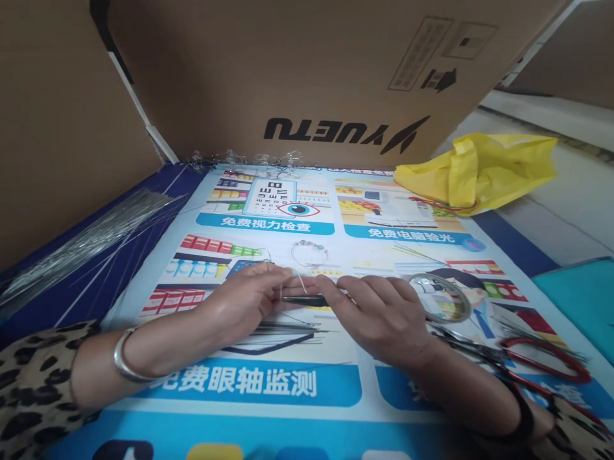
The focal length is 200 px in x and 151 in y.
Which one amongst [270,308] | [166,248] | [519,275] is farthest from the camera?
[519,275]

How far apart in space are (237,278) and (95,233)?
277mm

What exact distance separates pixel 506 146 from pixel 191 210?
61.8 centimetres

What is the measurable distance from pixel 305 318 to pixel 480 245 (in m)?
0.370

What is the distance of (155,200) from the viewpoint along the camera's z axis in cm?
35.7

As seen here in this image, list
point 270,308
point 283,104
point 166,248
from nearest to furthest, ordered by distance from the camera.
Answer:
1. point 270,308
2. point 166,248
3. point 283,104

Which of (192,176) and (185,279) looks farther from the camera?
(192,176)

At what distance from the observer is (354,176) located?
541 millimetres

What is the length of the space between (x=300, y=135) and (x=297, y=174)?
0.374ft

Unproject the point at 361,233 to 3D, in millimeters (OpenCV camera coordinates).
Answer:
(99, 9, 386)

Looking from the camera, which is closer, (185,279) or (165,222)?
(185,279)

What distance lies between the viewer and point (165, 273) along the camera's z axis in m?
0.260

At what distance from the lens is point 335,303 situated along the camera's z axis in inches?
7.88

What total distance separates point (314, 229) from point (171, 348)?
0.284 metres

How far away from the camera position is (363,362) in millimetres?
232

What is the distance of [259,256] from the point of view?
1.011 ft

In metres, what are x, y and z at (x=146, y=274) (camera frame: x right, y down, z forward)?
(-0.219, 0.081, 0.254)

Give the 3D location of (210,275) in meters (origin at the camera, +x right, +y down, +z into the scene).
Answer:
(-0.136, 0.085, 0.271)

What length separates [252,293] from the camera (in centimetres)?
18.7

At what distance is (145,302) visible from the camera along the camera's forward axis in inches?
9.05

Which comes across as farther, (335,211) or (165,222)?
(335,211)

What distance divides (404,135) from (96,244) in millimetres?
663

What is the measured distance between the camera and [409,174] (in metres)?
0.514
